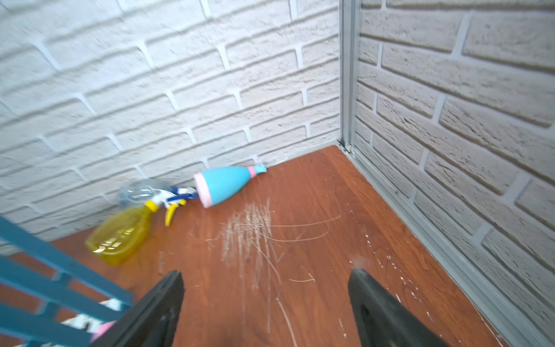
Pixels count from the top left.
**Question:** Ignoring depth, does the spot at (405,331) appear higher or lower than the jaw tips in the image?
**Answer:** lower

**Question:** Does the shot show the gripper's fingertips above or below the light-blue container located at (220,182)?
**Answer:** below

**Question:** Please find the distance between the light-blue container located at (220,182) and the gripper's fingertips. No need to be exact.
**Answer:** 39 centimetres

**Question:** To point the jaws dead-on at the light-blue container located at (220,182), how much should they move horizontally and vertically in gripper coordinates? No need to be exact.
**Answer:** left by 12 centimetres and down by 15 centimetres

